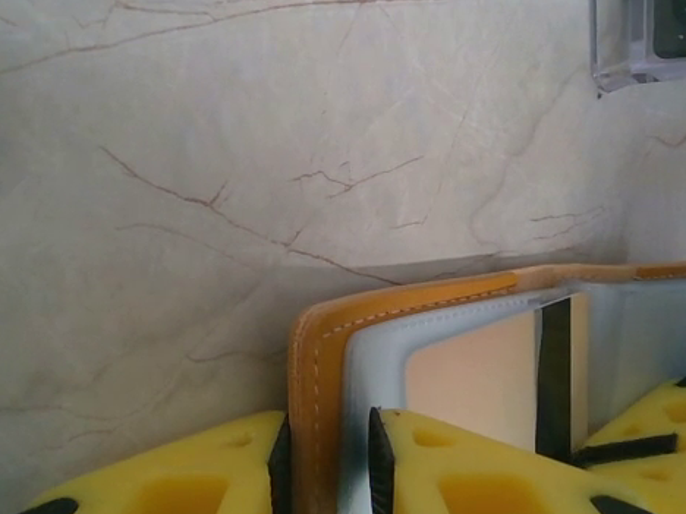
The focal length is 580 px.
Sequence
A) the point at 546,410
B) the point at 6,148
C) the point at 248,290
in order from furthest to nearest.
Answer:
the point at 546,410 → the point at 248,290 → the point at 6,148

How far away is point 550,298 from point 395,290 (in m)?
0.044

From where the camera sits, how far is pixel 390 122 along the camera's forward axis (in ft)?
0.314

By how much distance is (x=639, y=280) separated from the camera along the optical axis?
142mm

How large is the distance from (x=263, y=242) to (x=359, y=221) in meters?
0.019

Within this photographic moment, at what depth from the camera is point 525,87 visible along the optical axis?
117 mm

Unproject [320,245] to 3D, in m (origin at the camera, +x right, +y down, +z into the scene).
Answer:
(-0.004, -0.002, 0.092)

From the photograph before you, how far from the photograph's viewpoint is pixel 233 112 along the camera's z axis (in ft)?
0.255

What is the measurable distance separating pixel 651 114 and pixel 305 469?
0.129 m

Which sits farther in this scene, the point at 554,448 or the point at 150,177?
the point at 554,448

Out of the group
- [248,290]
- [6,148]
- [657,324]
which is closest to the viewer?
[6,148]

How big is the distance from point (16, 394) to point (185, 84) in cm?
4.3

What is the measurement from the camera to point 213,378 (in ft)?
0.277

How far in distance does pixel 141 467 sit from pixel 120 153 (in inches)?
1.51

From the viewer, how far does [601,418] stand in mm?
139

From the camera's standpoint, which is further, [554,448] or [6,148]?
[554,448]

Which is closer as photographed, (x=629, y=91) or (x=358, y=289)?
(x=358, y=289)

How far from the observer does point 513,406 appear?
122 mm

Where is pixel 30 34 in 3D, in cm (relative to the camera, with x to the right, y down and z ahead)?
(-3.4, -2.4, 6.1)

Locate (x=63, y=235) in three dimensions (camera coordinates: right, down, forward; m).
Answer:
(-0.033, -0.003, 0.067)

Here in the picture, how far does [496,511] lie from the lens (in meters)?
0.072

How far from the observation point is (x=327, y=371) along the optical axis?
0.290 feet

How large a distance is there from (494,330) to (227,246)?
5.9cm
